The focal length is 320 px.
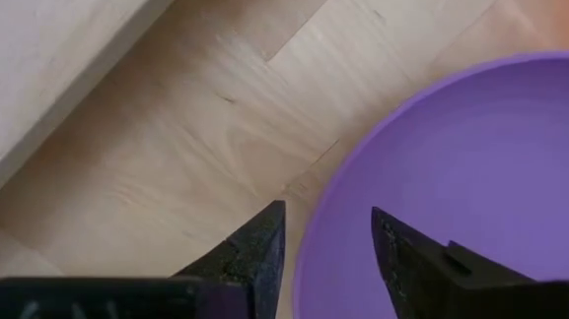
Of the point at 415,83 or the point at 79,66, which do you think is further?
the point at 415,83

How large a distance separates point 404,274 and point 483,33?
11.5 cm

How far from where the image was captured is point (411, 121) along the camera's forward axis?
0.133m

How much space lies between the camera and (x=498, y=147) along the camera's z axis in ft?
0.447

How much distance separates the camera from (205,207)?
0.485 feet

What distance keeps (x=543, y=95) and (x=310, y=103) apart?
97 mm

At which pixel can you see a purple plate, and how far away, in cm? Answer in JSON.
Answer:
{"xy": [479, 184], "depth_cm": 14.0}

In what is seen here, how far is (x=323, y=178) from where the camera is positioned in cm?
14.6

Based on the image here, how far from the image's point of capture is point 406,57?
0.448ft

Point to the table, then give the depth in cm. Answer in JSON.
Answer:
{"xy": [223, 126], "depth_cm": 14.1}

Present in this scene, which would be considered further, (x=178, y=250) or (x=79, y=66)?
(x=178, y=250)

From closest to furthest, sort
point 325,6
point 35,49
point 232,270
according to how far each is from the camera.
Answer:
point 232,270, point 35,49, point 325,6

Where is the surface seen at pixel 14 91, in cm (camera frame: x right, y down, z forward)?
(-8.4, -2.1, 10.1)

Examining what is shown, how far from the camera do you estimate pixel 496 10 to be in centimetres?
13.2

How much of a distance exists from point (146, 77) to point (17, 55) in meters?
0.045

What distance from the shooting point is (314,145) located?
143 mm

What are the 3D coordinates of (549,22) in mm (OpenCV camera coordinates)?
(115, -60, 133)

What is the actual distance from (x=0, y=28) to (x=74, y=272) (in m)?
0.109

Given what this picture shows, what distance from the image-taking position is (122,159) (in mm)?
144
